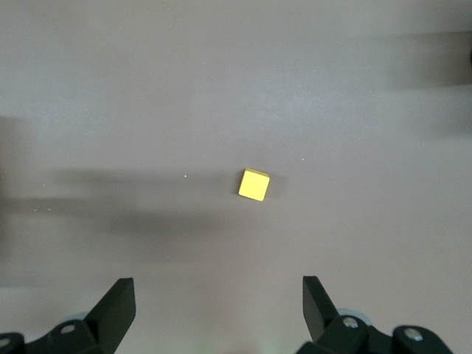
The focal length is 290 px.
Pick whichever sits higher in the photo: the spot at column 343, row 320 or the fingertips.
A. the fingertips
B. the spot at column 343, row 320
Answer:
A
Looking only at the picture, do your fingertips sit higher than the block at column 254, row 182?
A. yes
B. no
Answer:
B
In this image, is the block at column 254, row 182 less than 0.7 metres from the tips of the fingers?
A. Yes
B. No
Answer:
A
